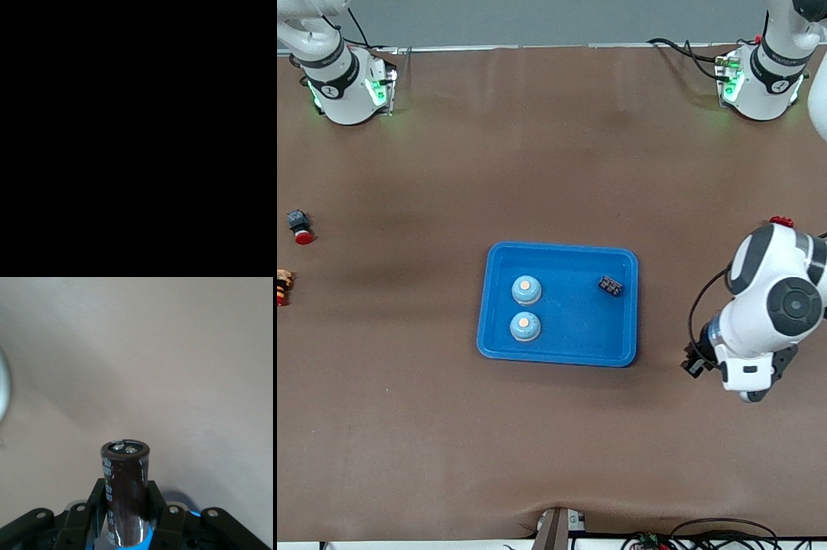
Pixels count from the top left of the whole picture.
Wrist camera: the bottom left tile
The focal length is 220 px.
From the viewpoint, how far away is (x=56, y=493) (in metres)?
0.28

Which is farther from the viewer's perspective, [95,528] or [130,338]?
[130,338]

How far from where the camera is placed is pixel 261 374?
252mm

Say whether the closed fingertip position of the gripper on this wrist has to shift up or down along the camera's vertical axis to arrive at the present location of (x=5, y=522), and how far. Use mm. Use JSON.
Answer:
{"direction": "down", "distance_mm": 79}

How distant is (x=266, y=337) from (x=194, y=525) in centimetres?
22.8

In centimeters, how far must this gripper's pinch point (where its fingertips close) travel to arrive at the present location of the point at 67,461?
13.2

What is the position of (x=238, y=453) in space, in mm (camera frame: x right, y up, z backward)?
(128, -50, -272)

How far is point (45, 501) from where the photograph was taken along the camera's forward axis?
28.2cm

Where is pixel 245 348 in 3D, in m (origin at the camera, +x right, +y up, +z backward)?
(0.123, 0.073, -0.246)

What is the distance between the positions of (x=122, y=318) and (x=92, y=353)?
0.164 feet

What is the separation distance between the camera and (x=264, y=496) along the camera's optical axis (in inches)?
11.23

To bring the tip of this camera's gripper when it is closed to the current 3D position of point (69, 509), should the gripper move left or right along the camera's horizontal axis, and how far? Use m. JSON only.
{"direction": "left", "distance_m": 0.029}

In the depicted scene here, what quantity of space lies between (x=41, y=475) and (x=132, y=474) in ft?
0.63

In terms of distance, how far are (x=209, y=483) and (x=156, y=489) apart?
0.541 ft

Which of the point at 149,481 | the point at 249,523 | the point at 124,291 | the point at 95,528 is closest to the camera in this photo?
the point at 95,528

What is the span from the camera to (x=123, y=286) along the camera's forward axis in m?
0.23

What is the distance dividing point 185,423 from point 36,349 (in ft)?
0.61

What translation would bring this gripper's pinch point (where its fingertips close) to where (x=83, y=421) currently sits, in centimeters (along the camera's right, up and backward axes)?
(-5.5, 5.4, -9.7)

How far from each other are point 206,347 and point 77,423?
0.17 m

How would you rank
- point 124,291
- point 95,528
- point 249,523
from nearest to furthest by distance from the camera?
1. point 95,528
2. point 124,291
3. point 249,523

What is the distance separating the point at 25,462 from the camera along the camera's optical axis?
0.886 feet

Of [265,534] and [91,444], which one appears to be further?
[265,534]

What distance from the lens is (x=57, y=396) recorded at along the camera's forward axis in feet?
0.83

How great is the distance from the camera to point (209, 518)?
105 millimetres

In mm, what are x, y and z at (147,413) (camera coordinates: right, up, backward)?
(13, 0, -259)

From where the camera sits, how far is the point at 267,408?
0.854 ft
